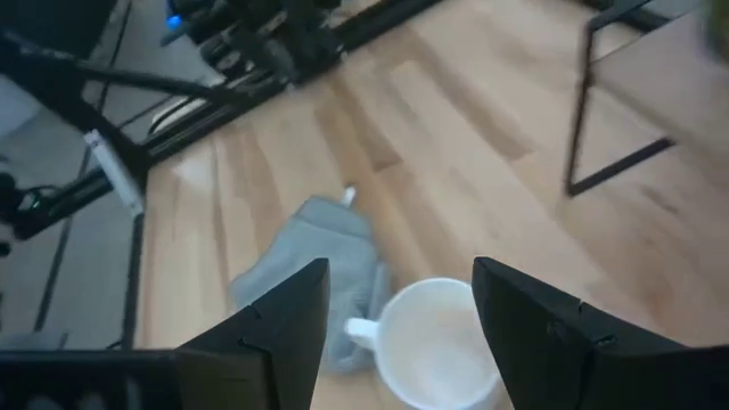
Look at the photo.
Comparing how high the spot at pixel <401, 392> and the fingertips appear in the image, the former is lower.
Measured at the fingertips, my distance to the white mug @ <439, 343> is 17.3 centimetres.
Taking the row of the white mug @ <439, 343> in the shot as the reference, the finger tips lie above it.
